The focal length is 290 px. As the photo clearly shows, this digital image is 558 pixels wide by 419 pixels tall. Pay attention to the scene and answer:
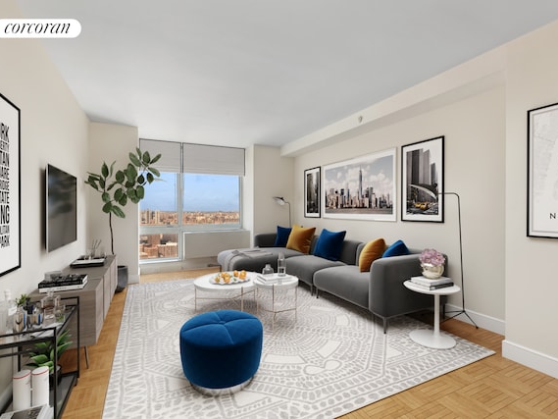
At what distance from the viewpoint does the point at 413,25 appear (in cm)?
219

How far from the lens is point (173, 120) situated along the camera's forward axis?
4.63 metres

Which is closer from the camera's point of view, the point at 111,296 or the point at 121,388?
the point at 121,388

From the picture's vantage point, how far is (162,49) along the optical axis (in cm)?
259

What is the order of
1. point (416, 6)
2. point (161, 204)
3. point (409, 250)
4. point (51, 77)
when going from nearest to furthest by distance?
point (416, 6), point (51, 77), point (409, 250), point (161, 204)

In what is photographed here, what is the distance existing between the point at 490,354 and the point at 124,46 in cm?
409

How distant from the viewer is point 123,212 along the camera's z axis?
4.65 metres

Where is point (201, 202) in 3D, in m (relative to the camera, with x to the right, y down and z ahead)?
(-1.67, -0.15, 6.45)

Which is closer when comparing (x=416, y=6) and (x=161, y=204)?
(x=416, y=6)

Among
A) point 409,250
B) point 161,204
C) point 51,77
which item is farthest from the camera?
point 161,204

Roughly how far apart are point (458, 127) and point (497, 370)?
2.38m

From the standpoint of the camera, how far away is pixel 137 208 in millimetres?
5121

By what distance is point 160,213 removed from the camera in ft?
19.9

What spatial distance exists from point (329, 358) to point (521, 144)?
2.34 meters

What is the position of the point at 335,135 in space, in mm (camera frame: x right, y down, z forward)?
(927, -1191, 4738)

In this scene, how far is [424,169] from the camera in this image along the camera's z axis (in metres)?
3.57

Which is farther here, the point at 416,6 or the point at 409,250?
the point at 409,250

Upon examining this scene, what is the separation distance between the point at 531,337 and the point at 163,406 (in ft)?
9.04

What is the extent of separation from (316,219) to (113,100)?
382cm

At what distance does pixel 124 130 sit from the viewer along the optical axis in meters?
4.98

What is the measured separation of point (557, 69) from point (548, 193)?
92cm

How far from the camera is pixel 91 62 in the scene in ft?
9.35

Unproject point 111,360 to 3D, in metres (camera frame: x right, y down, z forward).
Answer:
(-1.39, 1.26, 2.50)
